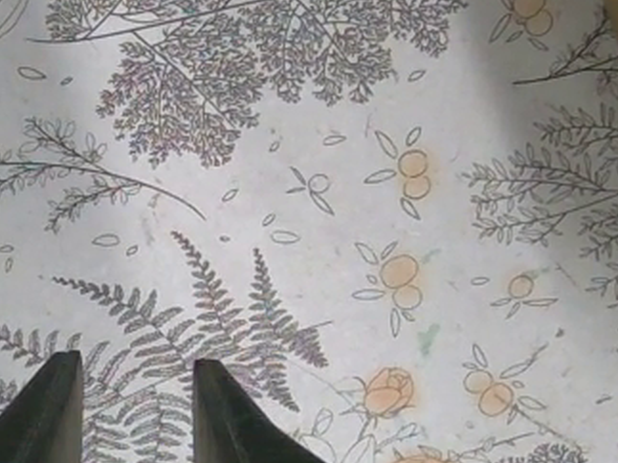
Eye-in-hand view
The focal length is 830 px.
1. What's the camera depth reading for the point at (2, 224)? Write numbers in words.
Twenty-six centimetres
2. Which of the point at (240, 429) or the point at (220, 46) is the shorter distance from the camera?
The point at (240, 429)
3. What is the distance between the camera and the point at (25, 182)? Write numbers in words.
Twenty-six centimetres
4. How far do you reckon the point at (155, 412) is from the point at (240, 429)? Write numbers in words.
Nineteen centimetres
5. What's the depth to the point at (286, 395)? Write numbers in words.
Twenty-nine centimetres
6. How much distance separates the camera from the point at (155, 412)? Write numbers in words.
Twenty-nine centimetres
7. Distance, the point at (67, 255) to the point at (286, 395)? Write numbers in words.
Nine centimetres
